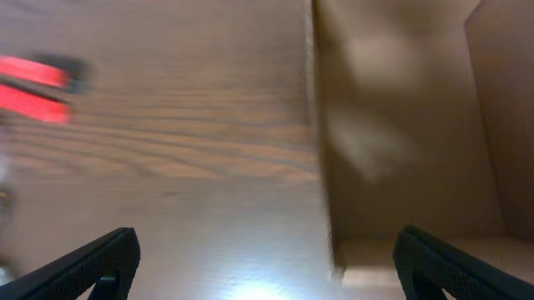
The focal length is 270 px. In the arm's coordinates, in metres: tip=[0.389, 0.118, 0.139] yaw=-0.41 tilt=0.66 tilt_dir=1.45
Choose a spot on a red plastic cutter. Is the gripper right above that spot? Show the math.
Red plastic cutter: at (27, 103)
Going straight down, the gripper lands at: (301, 221)
Offset right in the image: about -0.322 m
Offset up in the image: about 0.129 m
Image right, in the arm's axes = (cos(yaw), sin(yaw)) = (cos(-0.41), sin(-0.41)) = (0.917, -0.399)
Image up, in the arm's axes = (-sin(yaw), cos(yaw)) = (0.399, 0.917)
Move = offset right * image right + offset up * image up = -0.322 * (0.917, -0.399) + 0.129 * (0.399, 0.917) = (-0.244, 0.247) m
Target = tip + move = (0.389, 0.118) + (-0.244, 0.247) = (0.145, 0.365) m
Length of the move = sqrt((-0.244)^2 + 0.247^2) = 0.347 m
Lined up (within 0.02 m)? 0.347 >= 0.02, so no
